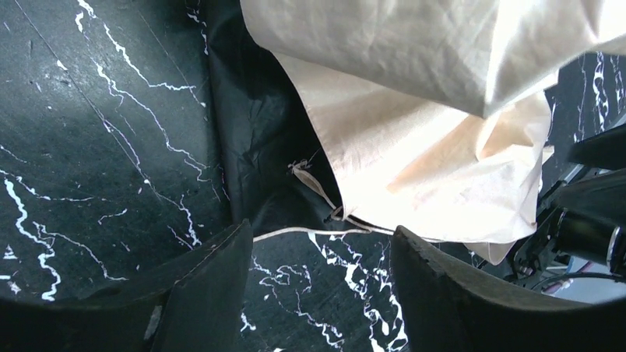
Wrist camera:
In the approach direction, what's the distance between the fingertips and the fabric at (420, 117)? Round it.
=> I'd say 5 cm.
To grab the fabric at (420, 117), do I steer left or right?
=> Looks like right.
